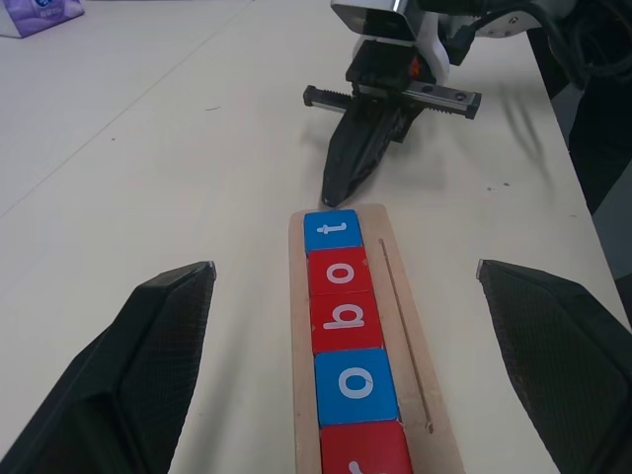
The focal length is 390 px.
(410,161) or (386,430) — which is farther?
(410,161)

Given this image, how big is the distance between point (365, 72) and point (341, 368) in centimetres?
17.8

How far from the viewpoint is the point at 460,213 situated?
0.238m

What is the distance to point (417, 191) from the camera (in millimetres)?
256

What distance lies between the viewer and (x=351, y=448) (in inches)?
5.24

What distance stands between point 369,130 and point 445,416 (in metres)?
0.169

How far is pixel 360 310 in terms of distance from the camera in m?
0.174

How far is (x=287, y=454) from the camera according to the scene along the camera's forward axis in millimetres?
149

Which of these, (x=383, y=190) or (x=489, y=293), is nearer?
(x=489, y=293)

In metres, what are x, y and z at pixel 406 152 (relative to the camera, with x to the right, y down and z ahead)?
(0.067, -0.065, 0.289)

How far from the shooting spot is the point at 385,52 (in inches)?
9.46

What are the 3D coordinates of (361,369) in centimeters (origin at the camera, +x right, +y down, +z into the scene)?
(1.8, 5.2, 15.4)

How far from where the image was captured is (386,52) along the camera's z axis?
24.0cm

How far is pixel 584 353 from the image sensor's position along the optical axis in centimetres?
6.5

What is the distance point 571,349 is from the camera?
68 mm

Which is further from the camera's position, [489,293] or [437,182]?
[437,182]

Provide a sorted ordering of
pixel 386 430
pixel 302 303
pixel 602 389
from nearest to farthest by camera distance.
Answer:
pixel 602 389, pixel 386 430, pixel 302 303

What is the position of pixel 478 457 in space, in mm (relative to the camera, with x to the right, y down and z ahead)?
(60, 81, 142)

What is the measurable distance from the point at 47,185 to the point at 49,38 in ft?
1.319

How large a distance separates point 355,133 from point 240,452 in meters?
0.186

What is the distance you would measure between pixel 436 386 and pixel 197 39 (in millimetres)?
502

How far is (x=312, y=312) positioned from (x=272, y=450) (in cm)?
5.8

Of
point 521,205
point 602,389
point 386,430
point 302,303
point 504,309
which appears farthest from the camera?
point 521,205
